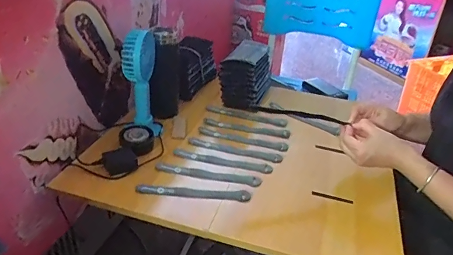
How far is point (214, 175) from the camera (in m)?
0.713
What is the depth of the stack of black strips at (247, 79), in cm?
97.2
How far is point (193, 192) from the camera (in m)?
0.672
